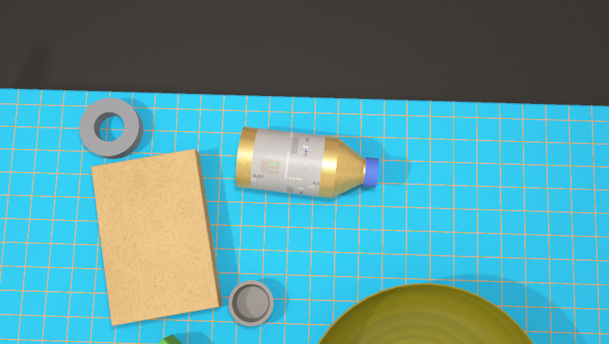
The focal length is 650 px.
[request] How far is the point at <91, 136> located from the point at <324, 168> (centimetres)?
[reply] 25
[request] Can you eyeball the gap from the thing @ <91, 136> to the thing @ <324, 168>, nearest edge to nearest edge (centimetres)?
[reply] 11
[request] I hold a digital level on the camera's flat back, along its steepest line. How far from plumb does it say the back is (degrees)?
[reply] 82
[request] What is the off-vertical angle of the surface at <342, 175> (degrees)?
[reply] 50
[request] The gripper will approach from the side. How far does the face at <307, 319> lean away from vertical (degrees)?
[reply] 90
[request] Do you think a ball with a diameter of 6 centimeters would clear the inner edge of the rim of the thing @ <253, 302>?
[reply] Nope.
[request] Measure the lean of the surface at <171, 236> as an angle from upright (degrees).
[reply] 90
